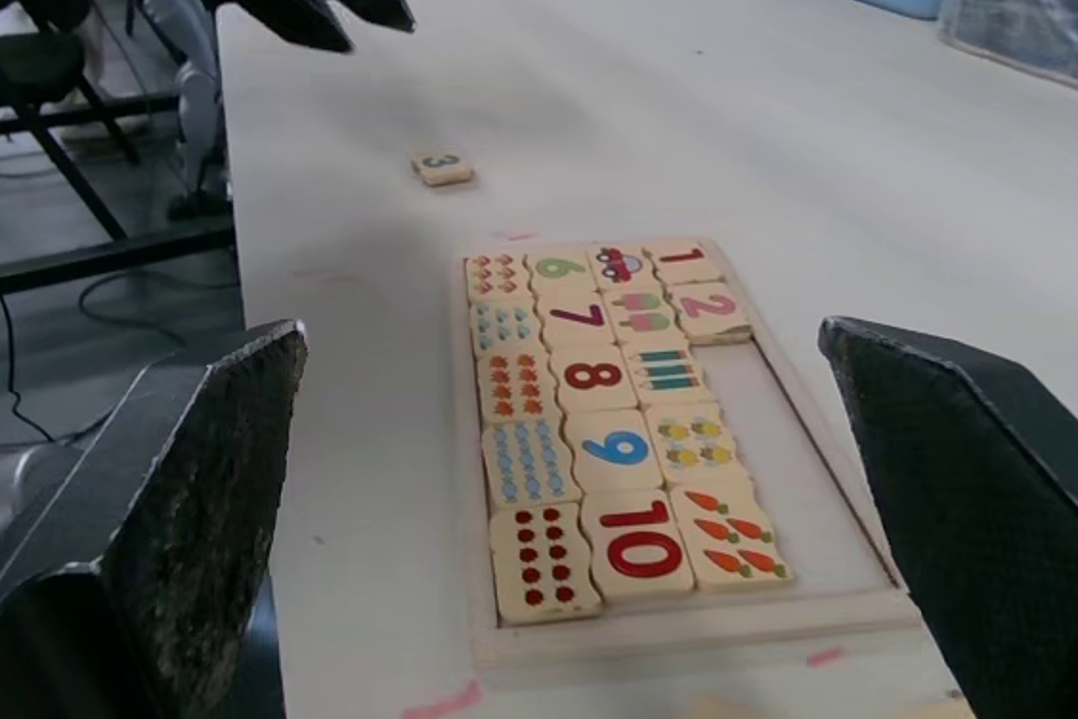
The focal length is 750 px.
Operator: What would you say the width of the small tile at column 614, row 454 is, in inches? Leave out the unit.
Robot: 1.0
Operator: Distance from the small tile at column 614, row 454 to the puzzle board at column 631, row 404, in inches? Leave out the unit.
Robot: 1.0
